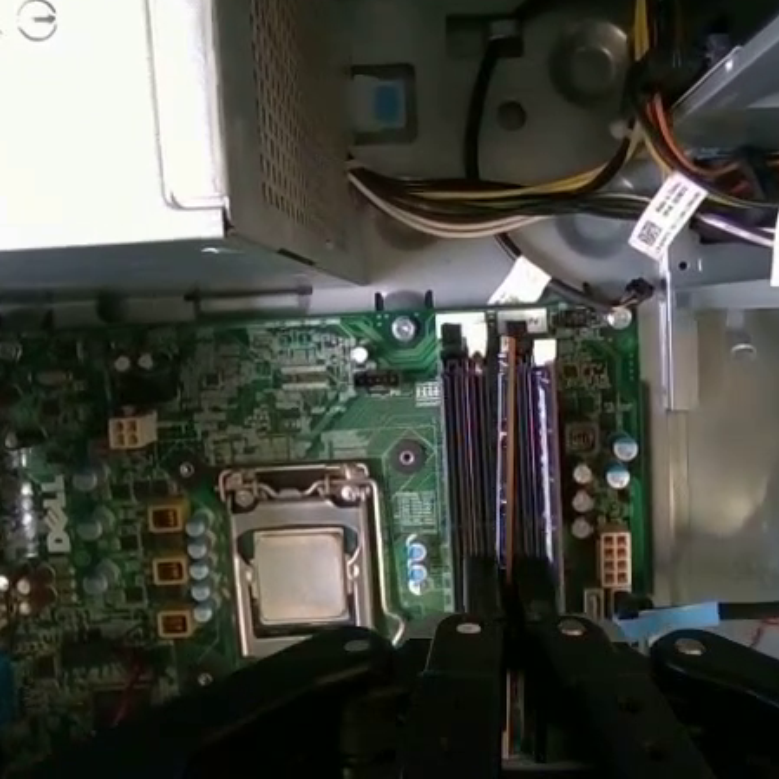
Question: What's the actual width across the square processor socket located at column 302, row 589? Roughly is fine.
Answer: About 3cm.

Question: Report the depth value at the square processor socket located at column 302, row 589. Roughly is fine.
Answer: About 23cm.

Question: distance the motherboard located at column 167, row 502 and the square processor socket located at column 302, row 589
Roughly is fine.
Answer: About 5cm.

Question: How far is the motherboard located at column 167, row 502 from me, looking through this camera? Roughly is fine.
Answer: About 23cm.

